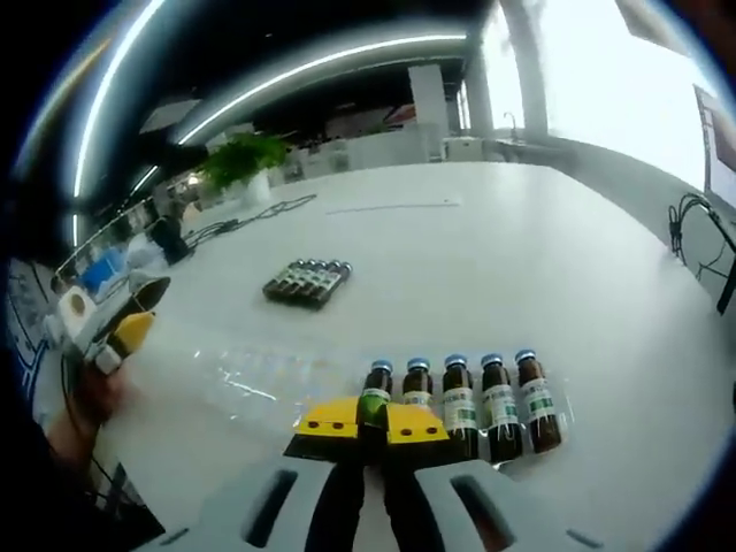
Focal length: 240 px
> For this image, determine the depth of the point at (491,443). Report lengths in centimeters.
9.8 cm.
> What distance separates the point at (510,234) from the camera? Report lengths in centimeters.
30.6 cm.
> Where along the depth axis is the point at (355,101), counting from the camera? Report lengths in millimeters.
3864 mm.
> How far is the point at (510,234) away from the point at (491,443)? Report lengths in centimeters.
28.7 cm.
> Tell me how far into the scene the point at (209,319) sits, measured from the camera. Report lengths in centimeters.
25.7 cm.
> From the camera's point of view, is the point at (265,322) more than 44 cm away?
No.
